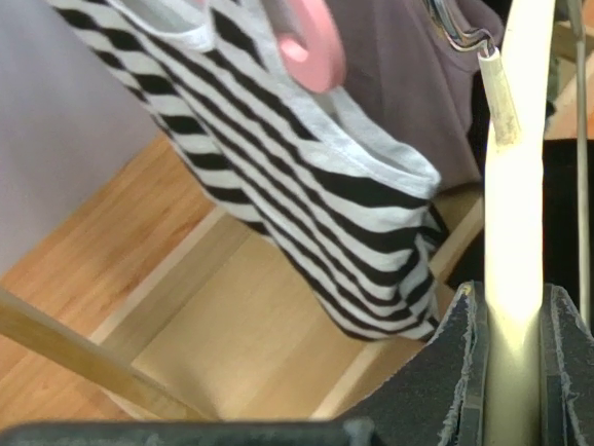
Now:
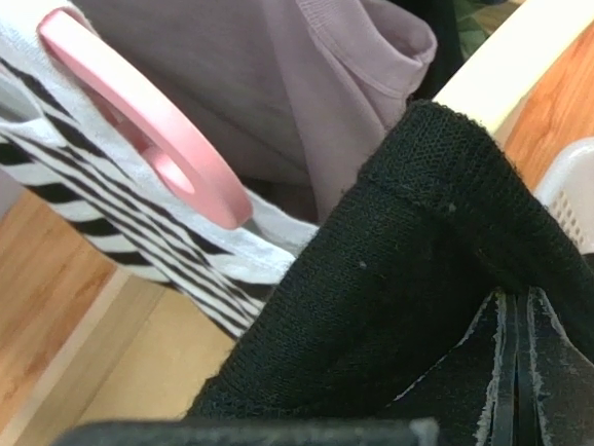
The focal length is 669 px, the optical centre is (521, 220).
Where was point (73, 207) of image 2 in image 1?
[192, 139]
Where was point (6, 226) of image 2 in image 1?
[127, 172]
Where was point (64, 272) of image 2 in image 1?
[166, 214]
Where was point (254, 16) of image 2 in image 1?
out of view
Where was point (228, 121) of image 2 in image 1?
hidden
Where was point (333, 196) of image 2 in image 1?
hidden
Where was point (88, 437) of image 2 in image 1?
on the gripper
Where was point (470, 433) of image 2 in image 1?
on the gripper
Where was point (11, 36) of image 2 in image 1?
out of view
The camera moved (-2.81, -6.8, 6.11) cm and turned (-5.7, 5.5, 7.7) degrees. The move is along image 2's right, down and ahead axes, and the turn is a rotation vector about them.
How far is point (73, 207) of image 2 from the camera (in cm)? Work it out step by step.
Match in image 1: (192, 139)
Lens distortion: small
Corrected for the turn = (192, 139) rotated by (5.7, -5.5, -7.7) degrees = (89, 117)
Shift in y = 117 - 207 = -90 px
Pixels from centre = 117 - 220 = -103 px
Depth = (focal length * move down - pixels from centre * move ahead) / shift = (669 * (-6.8) - (-103) * 6.11) / (-90) = (-4549.2 - (-629.33)) / (-90) = -3919.87 / (-90) = 43.6 cm
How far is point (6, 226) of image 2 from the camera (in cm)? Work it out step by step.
Match in image 1: (127, 172)
Lens distortion: too large to triangulate
Estimated depth: about 63.8 cm
